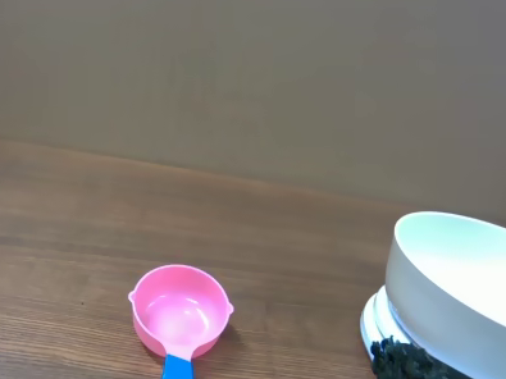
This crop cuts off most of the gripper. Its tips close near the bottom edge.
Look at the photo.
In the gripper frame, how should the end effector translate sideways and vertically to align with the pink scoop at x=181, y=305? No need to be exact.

0.01 m left, 0.15 m down.

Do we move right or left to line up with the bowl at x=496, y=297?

Right.

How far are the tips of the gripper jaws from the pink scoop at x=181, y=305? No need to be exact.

0.25 m.

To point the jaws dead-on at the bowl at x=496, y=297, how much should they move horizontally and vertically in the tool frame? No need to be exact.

0.27 m right, 0.15 m down.

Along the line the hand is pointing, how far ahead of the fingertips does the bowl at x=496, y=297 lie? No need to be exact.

0.23 m.

